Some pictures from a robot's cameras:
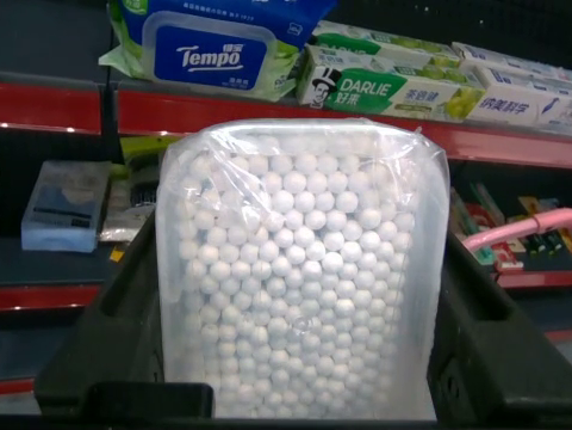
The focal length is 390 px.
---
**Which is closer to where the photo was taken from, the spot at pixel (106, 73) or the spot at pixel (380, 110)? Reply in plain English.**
The nearer one is the spot at pixel (106, 73).

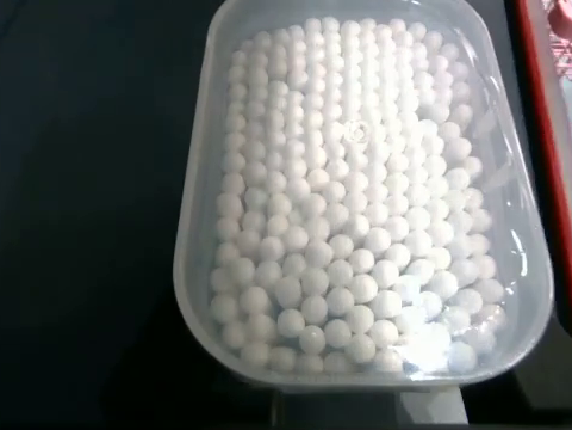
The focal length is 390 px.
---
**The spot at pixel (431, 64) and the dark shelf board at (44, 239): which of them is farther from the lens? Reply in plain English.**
The dark shelf board at (44, 239) lies farther out.

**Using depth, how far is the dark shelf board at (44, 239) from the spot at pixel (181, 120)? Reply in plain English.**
~8.5 centimetres

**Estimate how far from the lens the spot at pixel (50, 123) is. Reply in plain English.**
About 21.3 centimetres.

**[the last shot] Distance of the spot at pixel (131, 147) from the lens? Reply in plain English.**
The spot at pixel (131, 147) sits about 20.1 centimetres away.

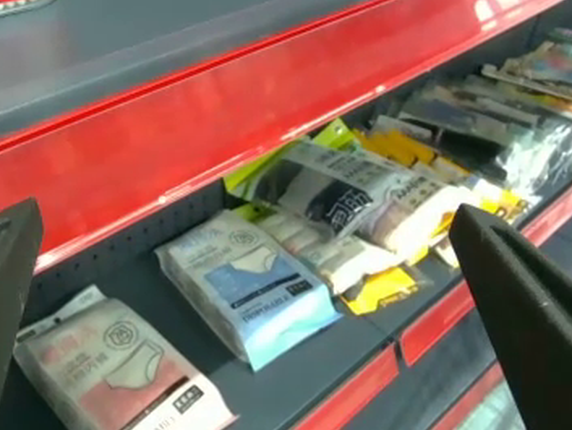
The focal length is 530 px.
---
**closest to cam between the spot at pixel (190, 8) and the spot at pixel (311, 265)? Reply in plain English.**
the spot at pixel (190, 8)

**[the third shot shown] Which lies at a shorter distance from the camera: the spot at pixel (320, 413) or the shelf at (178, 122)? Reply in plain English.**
Should be the shelf at (178, 122).

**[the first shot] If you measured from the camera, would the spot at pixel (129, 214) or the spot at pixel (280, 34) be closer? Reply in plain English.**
I'd say the spot at pixel (280, 34).

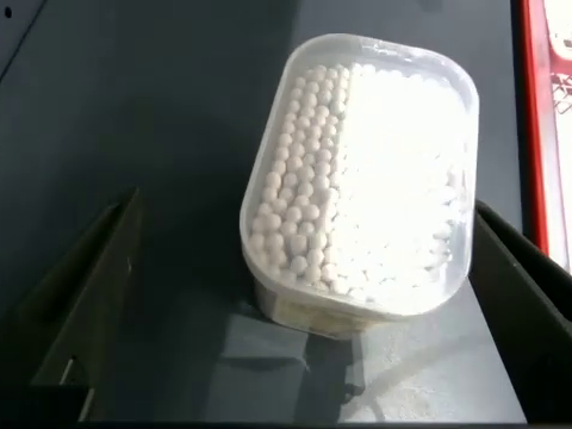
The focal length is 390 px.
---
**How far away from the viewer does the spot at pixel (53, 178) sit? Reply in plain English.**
Estimated at 19.7 centimetres.

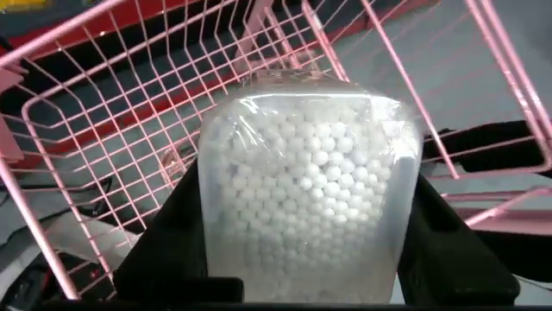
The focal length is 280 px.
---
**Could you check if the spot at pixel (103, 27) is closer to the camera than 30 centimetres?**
No.

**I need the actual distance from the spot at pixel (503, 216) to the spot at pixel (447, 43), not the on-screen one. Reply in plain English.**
116.3 centimetres

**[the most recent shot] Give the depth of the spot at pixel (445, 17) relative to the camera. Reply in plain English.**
It's roughly 118.0 centimetres from the lens.

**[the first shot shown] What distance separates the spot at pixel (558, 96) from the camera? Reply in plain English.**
About 52.6 centimetres.

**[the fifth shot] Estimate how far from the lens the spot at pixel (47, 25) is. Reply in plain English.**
It's about 48.5 centimetres away.

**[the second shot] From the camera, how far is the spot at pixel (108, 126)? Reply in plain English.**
Roughly 20.8 centimetres.

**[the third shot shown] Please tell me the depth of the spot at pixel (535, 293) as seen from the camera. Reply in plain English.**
Depth: 10.6 centimetres.

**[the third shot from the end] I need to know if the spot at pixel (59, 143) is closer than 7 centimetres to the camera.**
No.

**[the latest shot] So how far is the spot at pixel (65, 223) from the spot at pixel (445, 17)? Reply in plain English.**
About 150.3 centimetres, straight-line.

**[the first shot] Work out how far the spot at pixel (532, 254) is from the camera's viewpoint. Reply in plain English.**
The spot at pixel (532, 254) sits about 104.3 centimetres away.

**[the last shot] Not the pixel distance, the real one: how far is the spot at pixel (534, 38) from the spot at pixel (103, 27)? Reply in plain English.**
Roughly 162.9 centimetres in a straight line.

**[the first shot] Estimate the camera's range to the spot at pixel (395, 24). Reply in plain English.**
Looks like 66.8 centimetres.

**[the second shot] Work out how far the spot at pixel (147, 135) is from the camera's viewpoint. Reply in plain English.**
Roughly 20.3 centimetres.

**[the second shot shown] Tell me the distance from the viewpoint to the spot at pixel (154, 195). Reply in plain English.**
The depth is 18.8 centimetres.

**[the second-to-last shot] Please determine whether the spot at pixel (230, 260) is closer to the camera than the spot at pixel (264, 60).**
Yes.

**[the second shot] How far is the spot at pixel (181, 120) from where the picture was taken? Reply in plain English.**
Approximately 20.5 centimetres.

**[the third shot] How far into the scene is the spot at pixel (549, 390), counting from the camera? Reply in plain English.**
9.9 centimetres from the camera.

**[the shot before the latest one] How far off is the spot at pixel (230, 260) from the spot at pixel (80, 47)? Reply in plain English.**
16.3 centimetres

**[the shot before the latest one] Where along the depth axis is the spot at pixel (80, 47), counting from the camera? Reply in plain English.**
23.1 centimetres or so.

